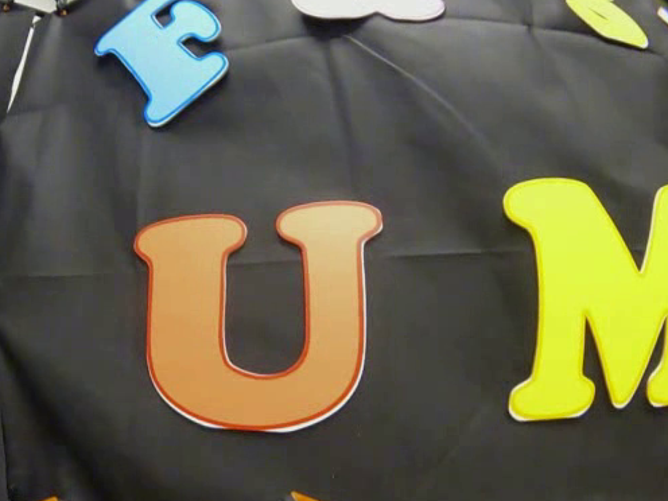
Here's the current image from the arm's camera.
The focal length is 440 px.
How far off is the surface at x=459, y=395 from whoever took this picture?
Around 0.429 m

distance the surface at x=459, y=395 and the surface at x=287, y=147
Around 0.380 m

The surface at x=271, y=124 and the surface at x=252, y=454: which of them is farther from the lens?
The surface at x=271, y=124

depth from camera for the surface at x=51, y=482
Around 0.444 m

